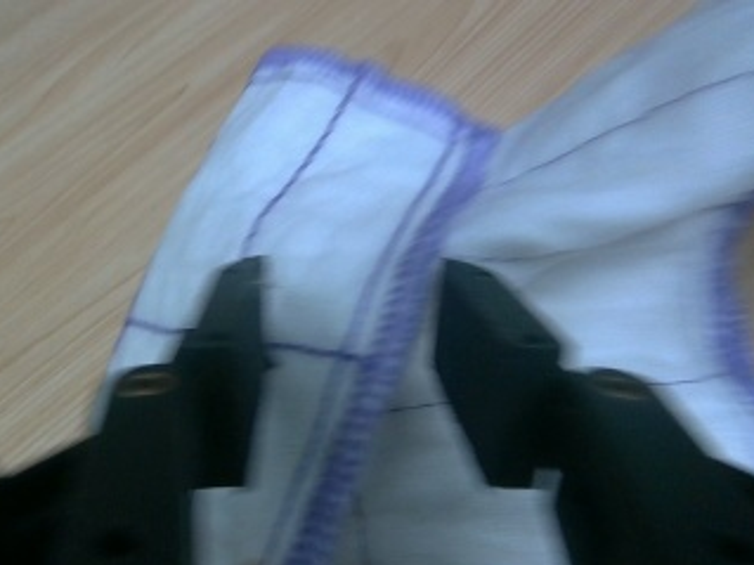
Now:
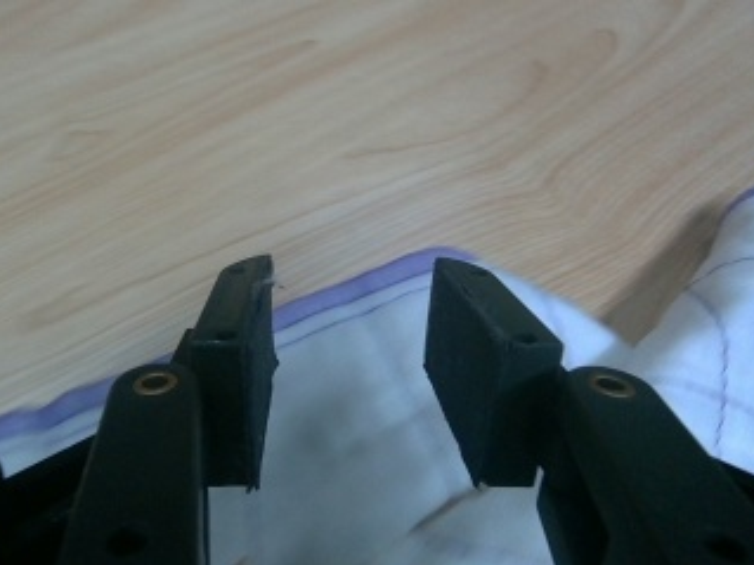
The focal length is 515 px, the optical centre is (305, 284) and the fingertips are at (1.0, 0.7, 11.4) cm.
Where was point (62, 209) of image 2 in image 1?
out of view
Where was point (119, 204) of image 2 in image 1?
[26, 275]
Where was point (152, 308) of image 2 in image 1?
[56, 357]
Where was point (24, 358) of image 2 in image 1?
out of view
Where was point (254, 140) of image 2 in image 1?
[137, 188]
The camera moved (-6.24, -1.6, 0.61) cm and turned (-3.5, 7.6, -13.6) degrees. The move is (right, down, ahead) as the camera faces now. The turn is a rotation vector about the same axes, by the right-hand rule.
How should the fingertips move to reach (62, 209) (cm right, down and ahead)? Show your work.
In image 1: out of view, so can't triangulate
Estimated depth ≈ 16.9 cm
Right of the camera = (x − centre x) × depth / focal length = (62 − 305) × 16.9 / 515 = -8.0 cm
Down from the camera = (y − centre y) × depth / focal length = (209 − 284) × 16.9 / 515 = -2.5 cm
Offset = (right, down, depth) − fingertips = (-8.0, -2.5, 16.9) − (1.0, 0.7, 11.4) = (-9.0, -3.2, 5.5) cm
Is that point where the fingertips would close? no
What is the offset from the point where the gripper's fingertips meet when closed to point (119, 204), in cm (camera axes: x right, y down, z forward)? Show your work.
In image 1: (26, 275)
Lens distortion: small
Corrected for the turn = (26, 275) rotated by (3.5, -7.6, 13.6) degrees = (-56, 161)
Shift in x = -56 − 119 = -175 px
Pixels from centre = -56 − 305 = -361 px
Depth = (focal length × move right − pixels from centre × move ahead) / shift = (515 × (-6.24) − (-361) × 0.61) / (-175) = (-3213.6 − (-220.21)) / (-175) = -2993.39 / (-175) = 17.1 cm
Right of the camera = (x − centre x) × depth / focal length = (119 − 305) × 17.1 / 515 = -6.2 cm
Down from the camera = (y − centre y) × depth / focal length = (204 − 284) × 17.1 / 515 = -2.7 cm
Offset = (right, down, depth) − fingertips = (-6.2, -2.7, 17.1) − (1.0, 0.7, 11.4) = (-7.2, -3.4, 5.7) cm
Is that point where the fingertips would close? no
